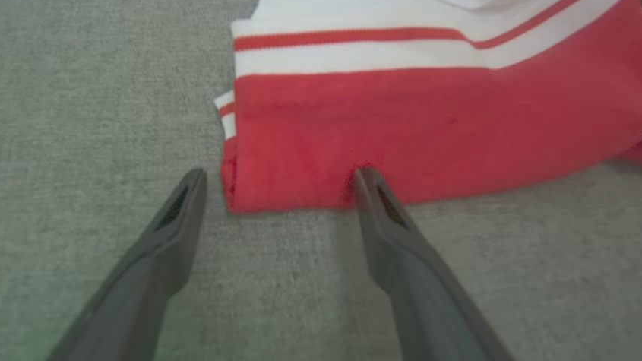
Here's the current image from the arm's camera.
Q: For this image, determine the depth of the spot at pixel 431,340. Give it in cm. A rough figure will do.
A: Approximately 7 centimeters
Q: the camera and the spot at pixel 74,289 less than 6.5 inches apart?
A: Yes
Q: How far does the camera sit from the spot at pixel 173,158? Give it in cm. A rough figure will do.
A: Approximately 11 centimeters
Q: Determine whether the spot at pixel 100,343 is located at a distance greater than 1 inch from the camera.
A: Yes
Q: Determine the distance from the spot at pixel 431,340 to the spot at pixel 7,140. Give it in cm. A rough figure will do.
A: Approximately 12 centimeters
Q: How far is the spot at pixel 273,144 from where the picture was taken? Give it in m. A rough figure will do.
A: Approximately 0.10 meters
